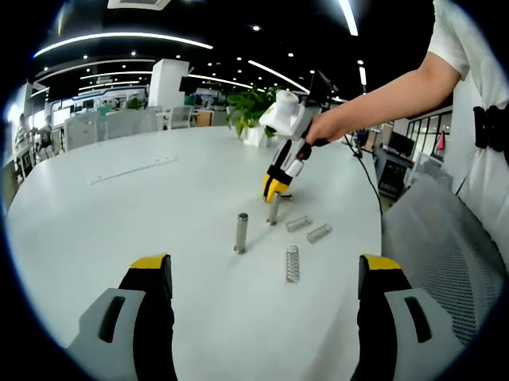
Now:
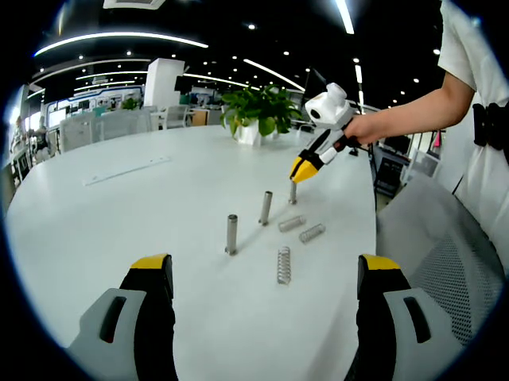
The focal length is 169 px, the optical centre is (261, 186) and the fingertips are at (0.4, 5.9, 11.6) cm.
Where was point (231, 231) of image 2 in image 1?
[241, 229]
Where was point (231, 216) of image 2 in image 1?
[241, 214]
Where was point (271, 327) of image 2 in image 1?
[279, 325]
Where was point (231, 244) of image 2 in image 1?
[241, 243]
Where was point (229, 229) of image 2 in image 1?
[239, 228]
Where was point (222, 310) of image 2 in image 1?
[230, 309]
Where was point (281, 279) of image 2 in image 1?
[290, 277]
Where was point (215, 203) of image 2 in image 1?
[220, 204]
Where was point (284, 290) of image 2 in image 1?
[291, 289]
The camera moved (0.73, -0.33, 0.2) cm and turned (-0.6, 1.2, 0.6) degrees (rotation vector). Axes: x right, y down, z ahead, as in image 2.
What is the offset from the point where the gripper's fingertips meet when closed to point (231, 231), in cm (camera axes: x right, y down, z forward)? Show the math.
In image 1: (241, 229)
Lens distortion: small
With the camera's turn undone = (241, 229) rotated by (0.6, -1.2, -0.6) degrees = (238, 227)
Disparity in x = 238 − 231 = 7 px, too small to triangulate
Estimated depth ≈ 18.7 cm
Right of the camera ≈ -3.4 cm
Down from the camera ≈ 5.2 cm
From the fingertips = (right, down, depth) − fingertips = (-3.4, 5.2, 18.7) − (0.4, 5.9, 11.6) = (-3.8, -0.7, 7.1) cm
Is that point where the fingertips would close? no
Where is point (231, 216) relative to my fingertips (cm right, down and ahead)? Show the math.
In image 1: (241, 214)
Lens distortion: small
With the camera's turn undone = (241, 214) rotated by (0.6, -1.2, -0.6) degrees = (238, 212)
Disparity in x = 238 − 231 = 7 px, too small to triangulate
Estimated depth ≈ 18.5 cm
Right of the camera ≈ -3.4 cm
Down from the camera ≈ 3.4 cm
From the fingertips = (right, down, depth) − fingertips = (-3.4, 3.4, 18.5) − (0.4, 5.9, 11.6) = (-3.8, -2.5, 6.9) cm
Is that point where the fingertips would close? no
